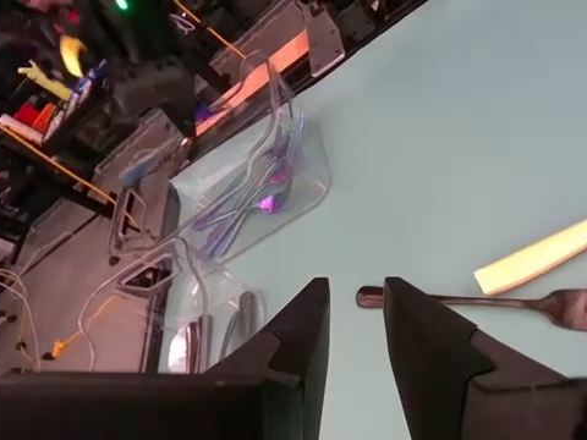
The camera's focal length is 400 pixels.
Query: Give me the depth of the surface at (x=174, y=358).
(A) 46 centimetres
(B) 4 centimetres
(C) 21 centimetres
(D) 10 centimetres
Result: (A) 46 centimetres
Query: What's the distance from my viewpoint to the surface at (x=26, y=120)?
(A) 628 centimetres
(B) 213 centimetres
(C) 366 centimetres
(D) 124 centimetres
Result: (B) 213 centimetres
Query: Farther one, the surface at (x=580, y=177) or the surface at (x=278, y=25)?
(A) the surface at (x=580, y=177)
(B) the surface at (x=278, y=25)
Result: (B) the surface at (x=278, y=25)
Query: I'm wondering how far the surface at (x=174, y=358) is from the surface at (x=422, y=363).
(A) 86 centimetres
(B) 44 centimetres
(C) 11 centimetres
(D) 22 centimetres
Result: (B) 44 centimetres
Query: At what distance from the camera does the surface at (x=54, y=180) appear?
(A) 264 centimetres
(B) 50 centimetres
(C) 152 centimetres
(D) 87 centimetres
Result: (A) 264 centimetres
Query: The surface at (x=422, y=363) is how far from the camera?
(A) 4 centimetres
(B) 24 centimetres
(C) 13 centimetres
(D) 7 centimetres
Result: (D) 7 centimetres
